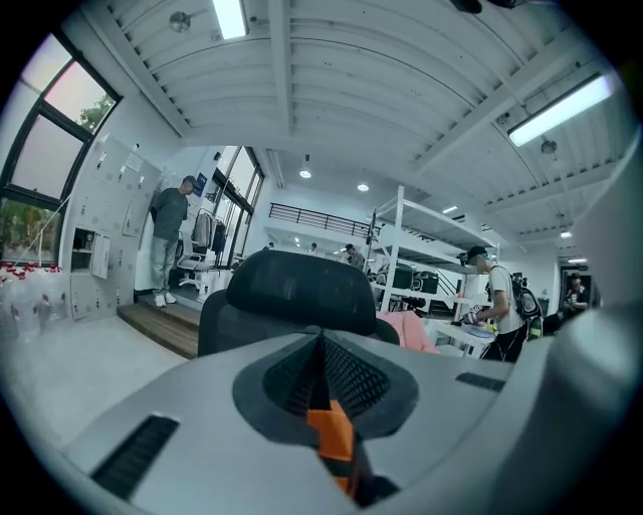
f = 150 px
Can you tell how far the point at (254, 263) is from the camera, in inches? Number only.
13.6
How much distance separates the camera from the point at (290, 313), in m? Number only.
0.343
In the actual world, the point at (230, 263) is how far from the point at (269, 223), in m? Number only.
1.928
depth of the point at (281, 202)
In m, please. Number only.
5.258
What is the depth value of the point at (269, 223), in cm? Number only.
518.5
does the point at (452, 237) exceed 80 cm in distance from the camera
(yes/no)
Yes
